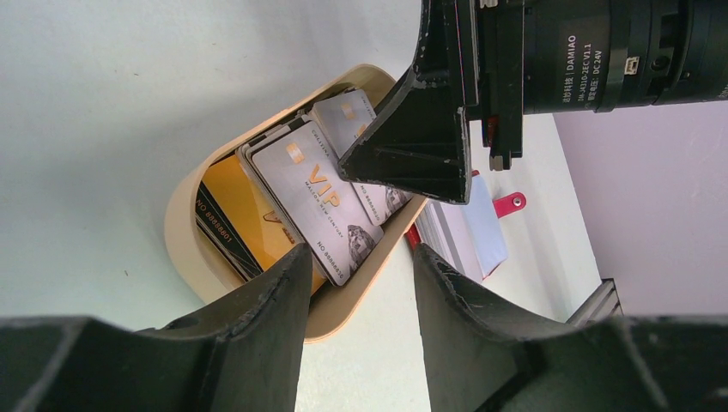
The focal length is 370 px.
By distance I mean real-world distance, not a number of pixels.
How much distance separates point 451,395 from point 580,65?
0.143 meters

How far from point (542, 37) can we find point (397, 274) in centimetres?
18.6

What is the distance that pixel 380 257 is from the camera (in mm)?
217

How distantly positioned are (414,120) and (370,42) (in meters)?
0.189

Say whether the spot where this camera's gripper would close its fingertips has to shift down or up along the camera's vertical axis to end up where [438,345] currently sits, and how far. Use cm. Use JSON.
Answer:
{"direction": "down", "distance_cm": 1.9}

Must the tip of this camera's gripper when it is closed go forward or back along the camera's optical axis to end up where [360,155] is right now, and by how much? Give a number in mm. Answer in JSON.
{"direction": "forward", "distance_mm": 57}

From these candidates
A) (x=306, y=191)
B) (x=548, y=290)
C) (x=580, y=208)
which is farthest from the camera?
(x=580, y=208)

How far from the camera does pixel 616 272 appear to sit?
727mm

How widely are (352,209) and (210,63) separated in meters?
0.119

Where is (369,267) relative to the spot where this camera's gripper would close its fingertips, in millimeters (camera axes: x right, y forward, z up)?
(4, 66, -17)

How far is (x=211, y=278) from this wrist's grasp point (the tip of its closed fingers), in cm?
6.2

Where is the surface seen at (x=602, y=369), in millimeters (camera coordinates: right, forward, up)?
(24, 36, -16)

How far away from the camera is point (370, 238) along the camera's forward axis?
0.766ft

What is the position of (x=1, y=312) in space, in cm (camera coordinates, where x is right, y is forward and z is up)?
(-13.0, 13.0, -3.7)

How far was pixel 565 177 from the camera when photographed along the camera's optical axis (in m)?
0.674

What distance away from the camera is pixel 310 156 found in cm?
21.4

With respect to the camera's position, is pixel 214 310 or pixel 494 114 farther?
pixel 494 114

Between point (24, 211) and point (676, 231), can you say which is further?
point (676, 231)

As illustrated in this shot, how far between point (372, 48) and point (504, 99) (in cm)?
20.4

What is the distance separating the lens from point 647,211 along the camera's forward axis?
0.681 meters

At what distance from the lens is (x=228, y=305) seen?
0.281 ft

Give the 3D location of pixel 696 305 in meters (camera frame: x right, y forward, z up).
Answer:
(0.589, 0.651, -0.174)

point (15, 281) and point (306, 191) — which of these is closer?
point (15, 281)

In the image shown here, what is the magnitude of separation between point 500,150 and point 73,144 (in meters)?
0.193

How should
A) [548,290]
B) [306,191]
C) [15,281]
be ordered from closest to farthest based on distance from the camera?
[15,281] < [306,191] < [548,290]

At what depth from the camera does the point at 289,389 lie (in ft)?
0.345

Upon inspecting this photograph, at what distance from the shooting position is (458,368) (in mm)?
78
